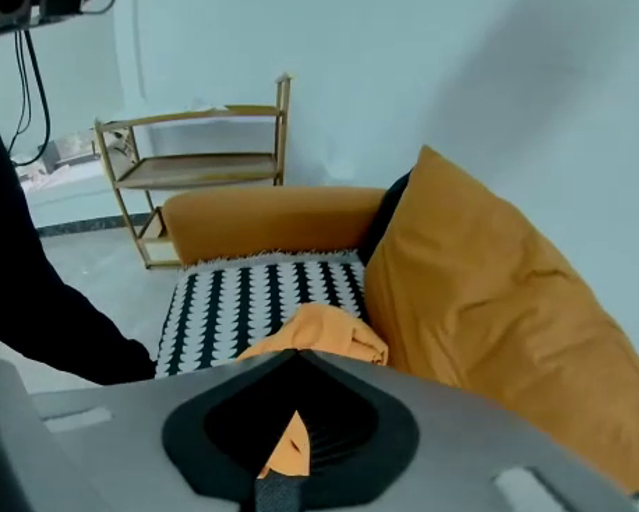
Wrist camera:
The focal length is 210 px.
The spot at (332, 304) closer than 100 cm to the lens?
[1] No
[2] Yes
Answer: 2
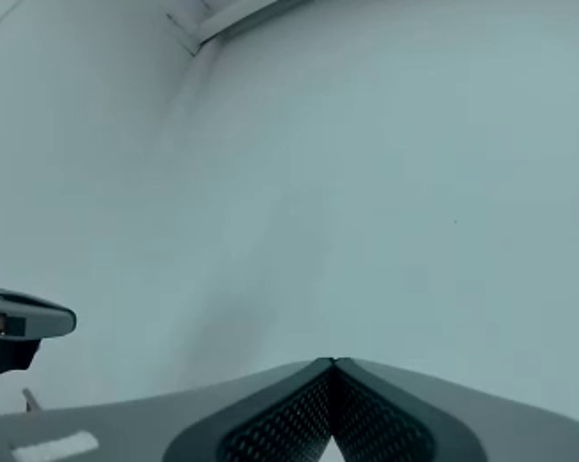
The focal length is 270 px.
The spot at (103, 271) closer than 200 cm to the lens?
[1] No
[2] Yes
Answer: 2
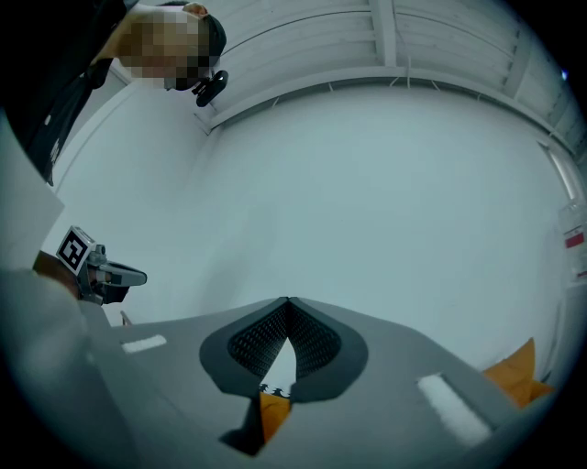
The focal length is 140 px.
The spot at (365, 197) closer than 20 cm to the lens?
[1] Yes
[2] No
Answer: 2
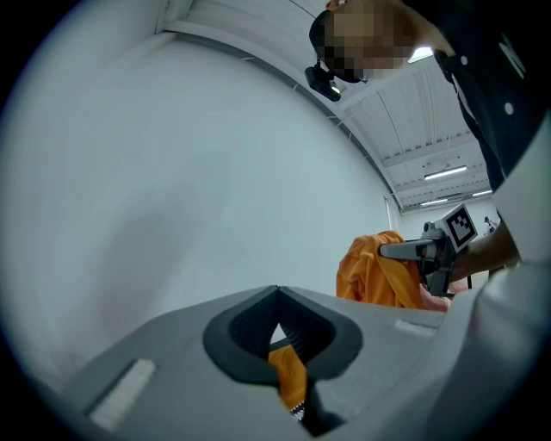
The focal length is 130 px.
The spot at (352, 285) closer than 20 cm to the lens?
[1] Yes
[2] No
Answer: 2
